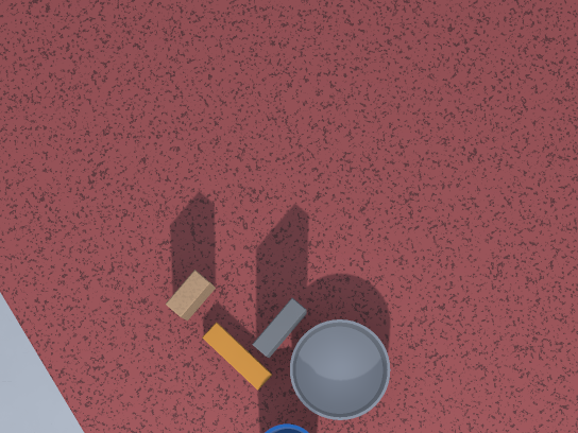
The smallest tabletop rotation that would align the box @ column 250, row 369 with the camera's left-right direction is 43 deg.
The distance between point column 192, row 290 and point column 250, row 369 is 0.096 metres.
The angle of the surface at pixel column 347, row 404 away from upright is 90 deg.
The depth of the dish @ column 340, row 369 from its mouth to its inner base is 0.029 metres.
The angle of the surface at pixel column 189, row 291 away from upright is 90 deg.
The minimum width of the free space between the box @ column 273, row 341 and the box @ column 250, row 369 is 0.008 metres.
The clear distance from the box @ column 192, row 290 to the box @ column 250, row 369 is 0.021 metres.
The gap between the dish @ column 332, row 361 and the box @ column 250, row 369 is 0.017 metres.
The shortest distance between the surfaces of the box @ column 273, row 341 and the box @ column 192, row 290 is 0.063 metres.
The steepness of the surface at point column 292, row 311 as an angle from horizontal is 0 deg.
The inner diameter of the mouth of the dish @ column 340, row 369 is 0.084 metres.
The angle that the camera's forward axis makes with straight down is 8 deg.
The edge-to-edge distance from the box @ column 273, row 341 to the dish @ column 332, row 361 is 0.011 metres.
